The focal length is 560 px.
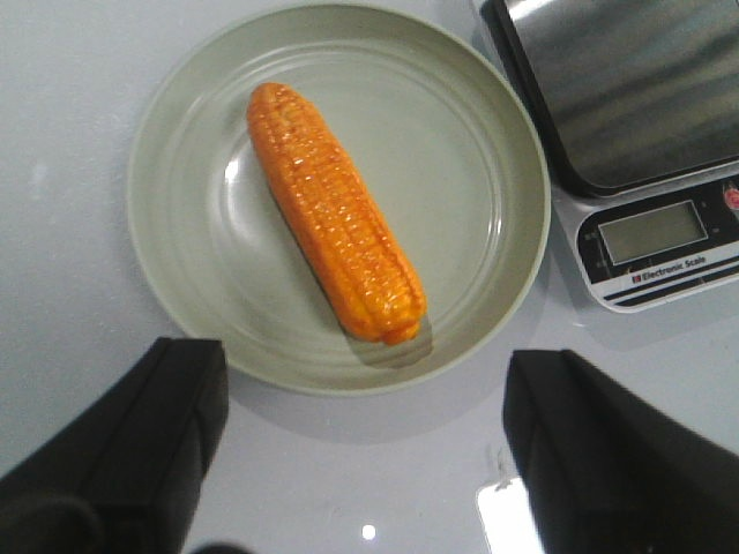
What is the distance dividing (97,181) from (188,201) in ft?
0.163

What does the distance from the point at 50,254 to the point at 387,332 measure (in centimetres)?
16.5

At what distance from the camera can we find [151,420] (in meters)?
0.085

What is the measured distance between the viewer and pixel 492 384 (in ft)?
0.907

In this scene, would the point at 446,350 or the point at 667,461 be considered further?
the point at 446,350

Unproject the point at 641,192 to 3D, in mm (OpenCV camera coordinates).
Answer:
(137, -30, 289)

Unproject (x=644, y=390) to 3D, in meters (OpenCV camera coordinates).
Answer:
(0.137, 0.070, 0.285)

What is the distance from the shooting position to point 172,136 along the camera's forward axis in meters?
0.274

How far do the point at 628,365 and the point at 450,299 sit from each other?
0.321 ft

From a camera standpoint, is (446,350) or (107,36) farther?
(107,36)

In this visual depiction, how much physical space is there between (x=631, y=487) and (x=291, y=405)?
203 millimetres

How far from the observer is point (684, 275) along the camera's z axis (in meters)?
0.280

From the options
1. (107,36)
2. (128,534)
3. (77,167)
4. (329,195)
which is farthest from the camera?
(107,36)

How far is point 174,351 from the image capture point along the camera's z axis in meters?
0.103

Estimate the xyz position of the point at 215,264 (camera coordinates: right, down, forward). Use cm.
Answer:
(-7.3, 0.6, 26.8)

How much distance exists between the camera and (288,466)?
0.838 feet

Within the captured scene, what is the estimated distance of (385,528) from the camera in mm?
254

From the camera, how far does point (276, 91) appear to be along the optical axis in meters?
0.265

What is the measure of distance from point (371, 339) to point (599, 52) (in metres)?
0.191

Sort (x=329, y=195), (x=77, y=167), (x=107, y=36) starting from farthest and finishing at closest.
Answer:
1. (x=107, y=36)
2. (x=77, y=167)
3. (x=329, y=195)

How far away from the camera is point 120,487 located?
0.236 ft

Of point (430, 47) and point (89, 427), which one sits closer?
point (89, 427)

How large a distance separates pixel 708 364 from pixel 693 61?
0.518ft
